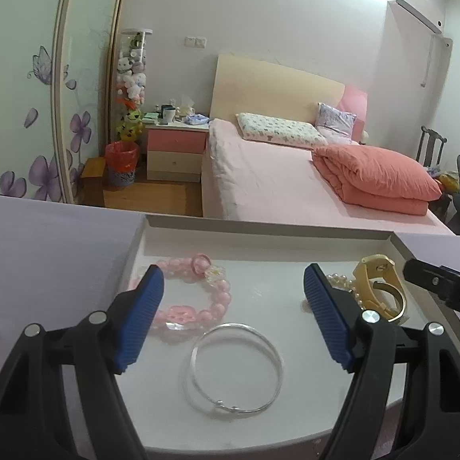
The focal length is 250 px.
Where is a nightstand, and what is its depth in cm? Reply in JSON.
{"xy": [176, 144], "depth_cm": 172.2}
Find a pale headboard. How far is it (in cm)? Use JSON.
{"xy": [247, 85], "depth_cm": 181.8}
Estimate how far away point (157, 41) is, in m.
1.57
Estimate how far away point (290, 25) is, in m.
1.62
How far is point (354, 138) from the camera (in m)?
2.11
